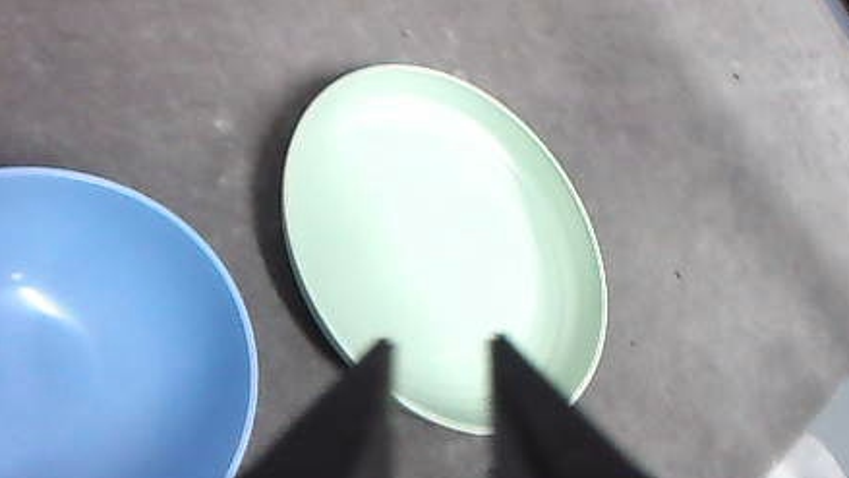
the green plate at 439,233 lateral position vs fingertips	left: 0.004 m
fingertip plane to the green plate at 439,233	0.312 m
